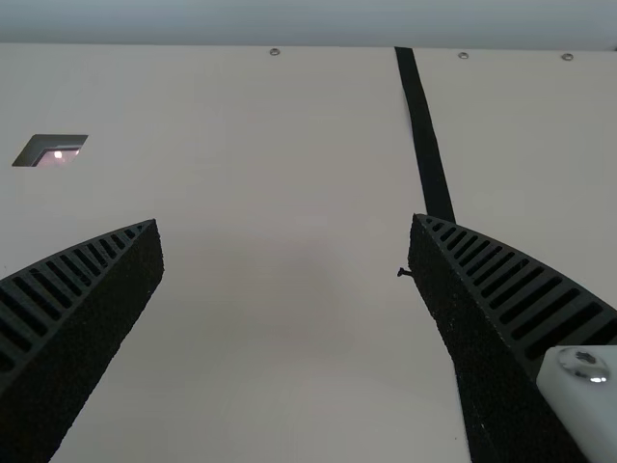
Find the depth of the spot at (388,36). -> Looks like 55.8 centimetres.
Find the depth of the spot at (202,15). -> Looks like 54.8 centimetres.
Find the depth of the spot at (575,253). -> Looks like 32.0 centimetres.
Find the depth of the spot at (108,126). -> Looks like 42.9 centimetres.
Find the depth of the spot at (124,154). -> Looks like 39.9 centimetres.
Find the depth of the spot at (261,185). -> Looks like 36.9 centimetres.
